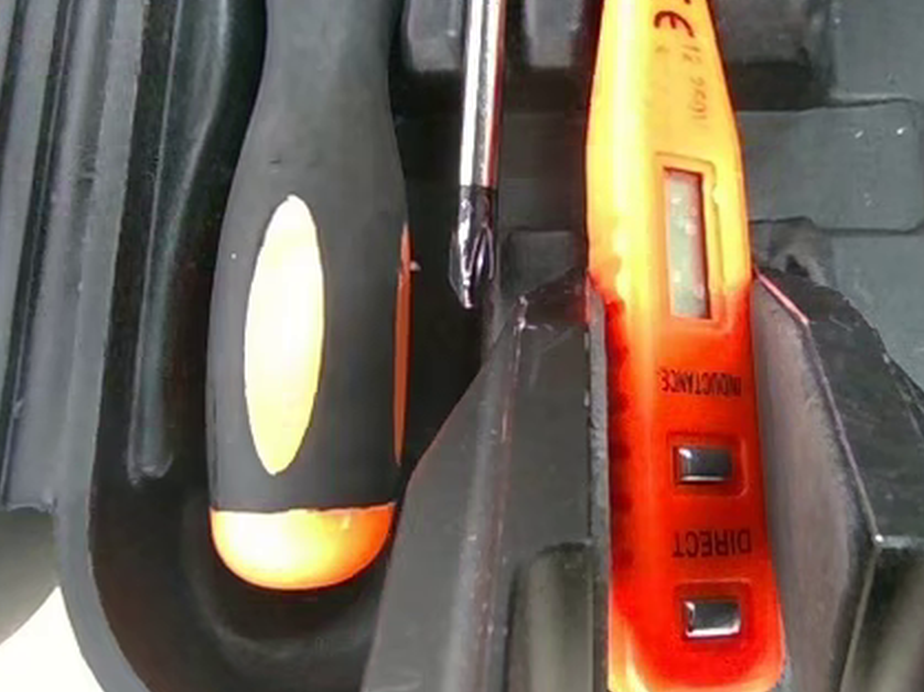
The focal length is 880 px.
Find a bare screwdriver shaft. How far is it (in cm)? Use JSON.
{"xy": [477, 53], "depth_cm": 11.4}
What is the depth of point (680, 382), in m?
0.088
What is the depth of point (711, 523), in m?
0.085
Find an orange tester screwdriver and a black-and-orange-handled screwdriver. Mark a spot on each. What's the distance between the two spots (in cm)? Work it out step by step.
Orange tester screwdriver: pixel (684, 318), depth ~ 9.1 cm
Black-and-orange-handled screwdriver: pixel (307, 364), depth ~ 10.3 cm
Offset across the image ~ 4.3 cm
Depth offset = 10.3 - 9.1 = 1.2 cm
Total distance = sqrt(offset across the image**2 + depth offset**2) = sqrt(4.3**2 + 1.2**2) = 4.5 cm
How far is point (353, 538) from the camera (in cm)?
10.3
